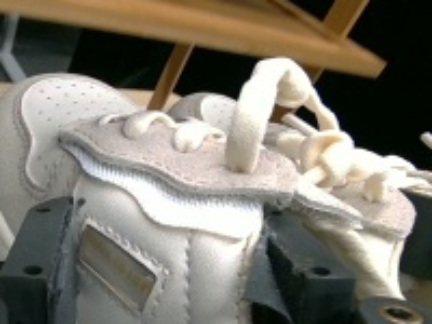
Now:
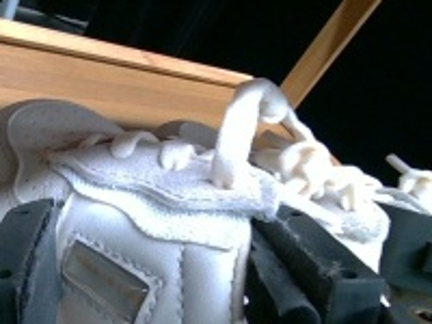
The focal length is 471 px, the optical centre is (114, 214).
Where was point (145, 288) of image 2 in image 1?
moved
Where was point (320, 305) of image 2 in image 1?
on the gripper
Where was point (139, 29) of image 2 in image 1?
hidden
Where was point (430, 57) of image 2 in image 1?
out of view
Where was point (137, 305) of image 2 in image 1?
moved
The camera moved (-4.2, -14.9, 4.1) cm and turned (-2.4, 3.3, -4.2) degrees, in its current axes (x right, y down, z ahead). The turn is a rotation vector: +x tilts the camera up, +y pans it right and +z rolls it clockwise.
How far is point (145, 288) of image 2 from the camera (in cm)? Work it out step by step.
Same point in image 1: it moved, so can't triangulate
Depth by eye ≈ 9.1 cm
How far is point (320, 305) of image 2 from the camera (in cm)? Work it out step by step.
Same point in image 1: it moves with the camera, so can't triangulate
Depth by eye ≈ 7.2 cm
